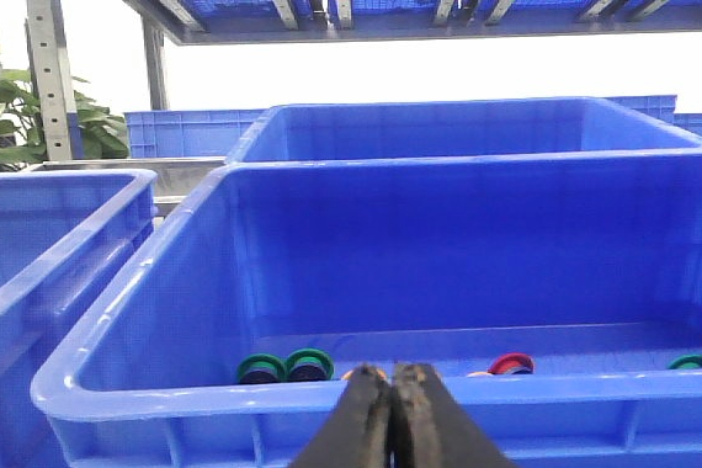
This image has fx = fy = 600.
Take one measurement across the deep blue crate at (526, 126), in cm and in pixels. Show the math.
Physical size ≈ 43.1 cm
Opposite edges: (245, 134), (664, 123)
Apparent size = √((664 - 245)² + (134 - 123)²) = 419 px
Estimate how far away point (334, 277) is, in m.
0.526
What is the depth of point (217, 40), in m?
2.045
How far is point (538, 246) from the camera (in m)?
0.521
